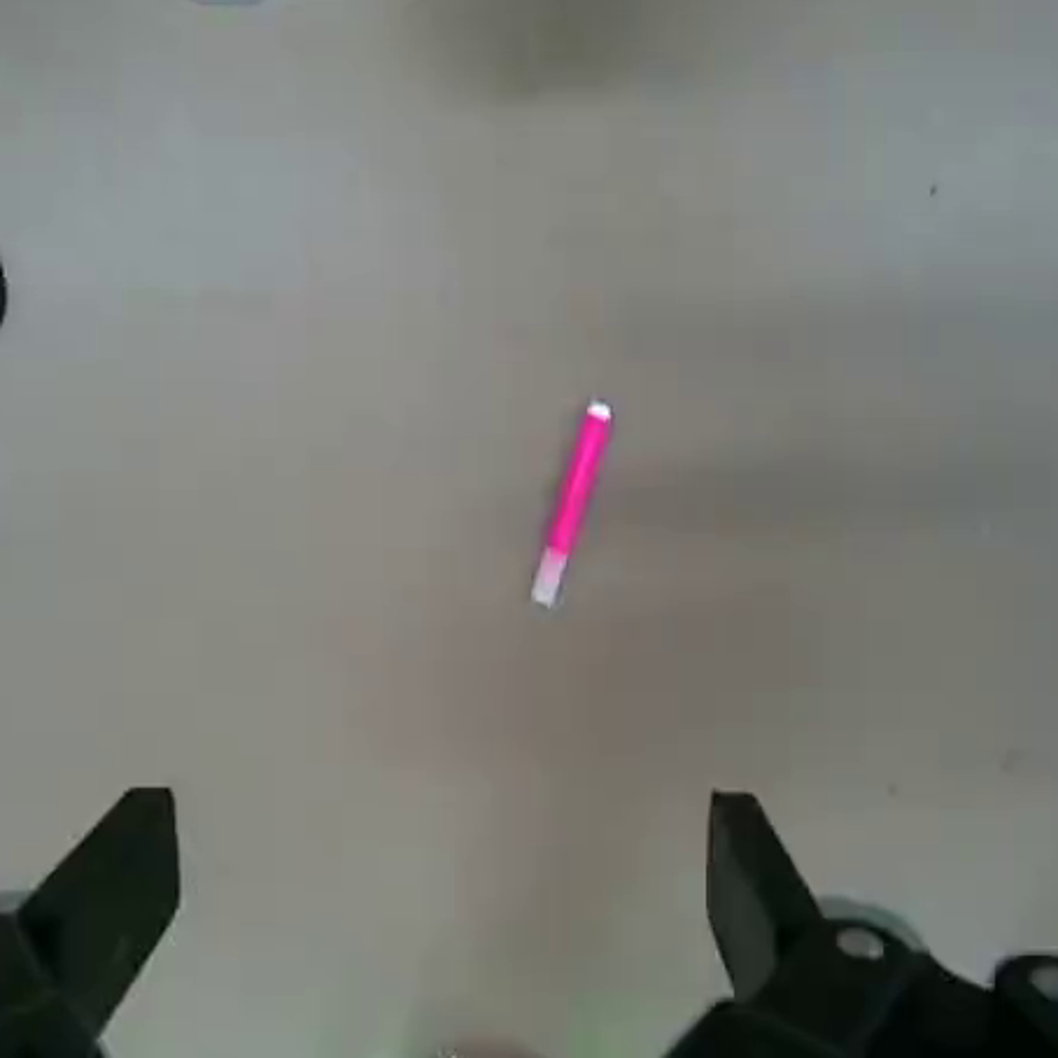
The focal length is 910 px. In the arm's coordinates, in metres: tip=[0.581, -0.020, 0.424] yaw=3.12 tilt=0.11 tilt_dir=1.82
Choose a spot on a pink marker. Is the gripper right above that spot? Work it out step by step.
Pink marker: at (572, 506)
Where the gripper would land: (472, 435)
Error right in the image ~ 0.062 m
Error up in the image ~ -0.045 m
Image right, in the arm's axes = (cos(yaw), sin(yaw)) = (cos(3.12), sin(3.12)) = (-1.000, 0.022)
Image up, in the arm's axes = (-sin(yaw), cos(yaw)) = (-0.022, -1.000)
Move = error right * image right + error up * image up = 0.062 * (-1.000, 0.022) + (-0.045) * (-0.022, -1.000) = (-0.061, 0.046) m
Goal = tip + move = (0.581, -0.020) + (-0.061, 0.046) = (0.520, 0.026) m
Length of the move = sqrt((-0.061)**2 + 0.046**2) = 0.076 m
Lined up (within 0.02 m)? 0.076 >= 0.02, so no
